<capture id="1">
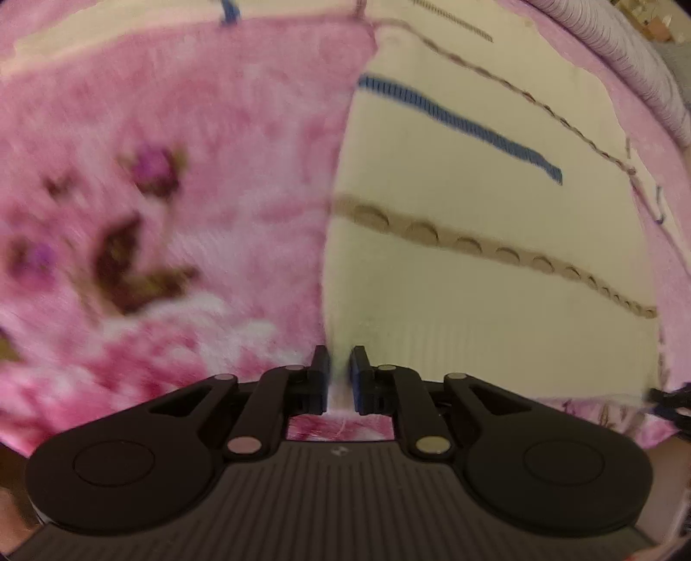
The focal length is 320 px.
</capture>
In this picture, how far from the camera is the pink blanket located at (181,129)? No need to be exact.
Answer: 19 cm
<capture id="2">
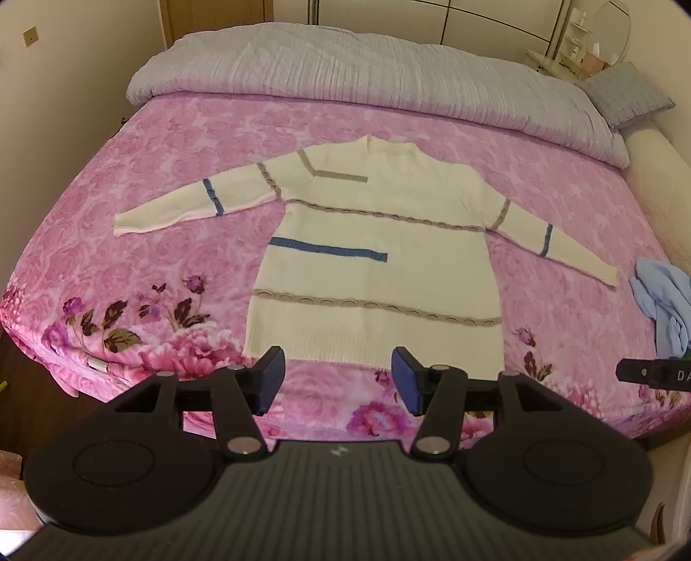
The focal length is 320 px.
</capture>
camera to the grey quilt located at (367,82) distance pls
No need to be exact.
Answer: 90 cm
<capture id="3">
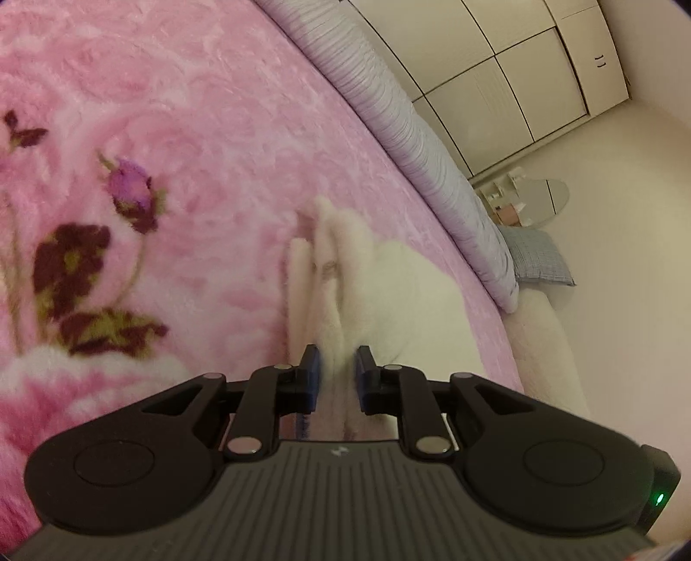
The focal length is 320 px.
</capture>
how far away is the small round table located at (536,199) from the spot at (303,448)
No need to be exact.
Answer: 235 cm
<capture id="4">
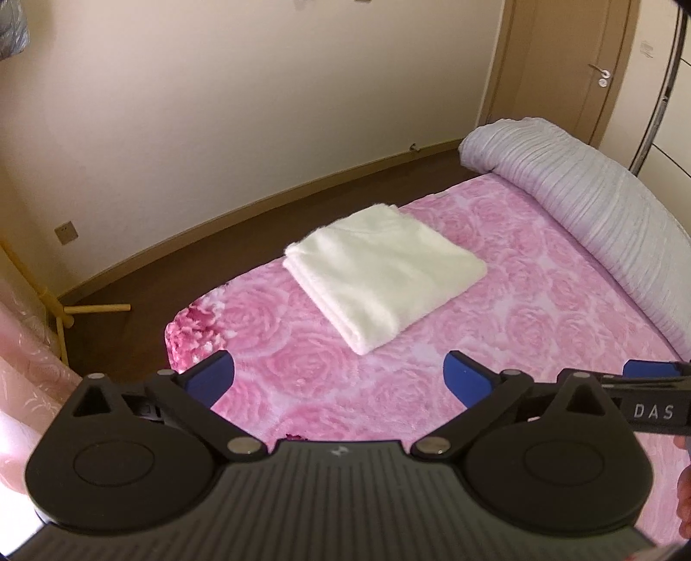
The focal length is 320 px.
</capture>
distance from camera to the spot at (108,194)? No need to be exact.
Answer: 93 cm
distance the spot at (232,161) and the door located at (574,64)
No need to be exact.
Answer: 195 cm
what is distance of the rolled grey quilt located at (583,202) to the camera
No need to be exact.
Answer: 66 cm
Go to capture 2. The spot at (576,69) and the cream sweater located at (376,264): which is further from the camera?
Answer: the spot at (576,69)
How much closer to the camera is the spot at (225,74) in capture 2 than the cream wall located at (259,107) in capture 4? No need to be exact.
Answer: 20 cm
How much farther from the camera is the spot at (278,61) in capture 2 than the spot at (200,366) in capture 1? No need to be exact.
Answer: 75 cm
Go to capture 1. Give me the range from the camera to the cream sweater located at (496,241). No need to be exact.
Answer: 21 cm
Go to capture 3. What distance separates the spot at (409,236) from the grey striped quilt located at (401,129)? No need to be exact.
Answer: 39 cm
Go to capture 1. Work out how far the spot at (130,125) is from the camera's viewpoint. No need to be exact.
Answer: 18 cm
